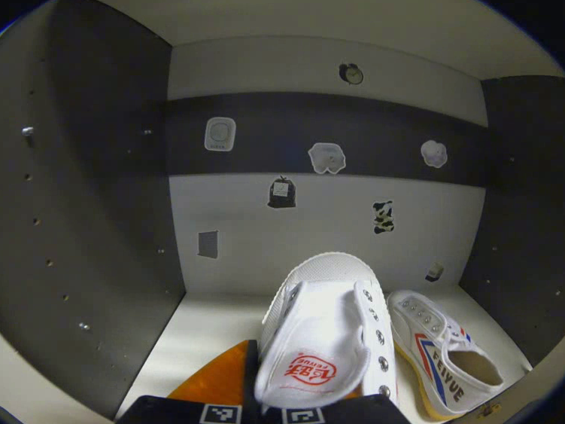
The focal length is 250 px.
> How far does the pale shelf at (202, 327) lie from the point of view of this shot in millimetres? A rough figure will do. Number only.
264
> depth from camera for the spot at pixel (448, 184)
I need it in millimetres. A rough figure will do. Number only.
303
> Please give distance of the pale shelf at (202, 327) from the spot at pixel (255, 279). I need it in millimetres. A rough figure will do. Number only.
113
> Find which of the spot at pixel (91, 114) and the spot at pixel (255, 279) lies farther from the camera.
spot at pixel (255, 279)
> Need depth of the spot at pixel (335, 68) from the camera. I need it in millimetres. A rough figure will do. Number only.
258
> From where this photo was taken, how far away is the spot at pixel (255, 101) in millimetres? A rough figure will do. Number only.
270
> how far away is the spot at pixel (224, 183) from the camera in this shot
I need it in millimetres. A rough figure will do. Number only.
299
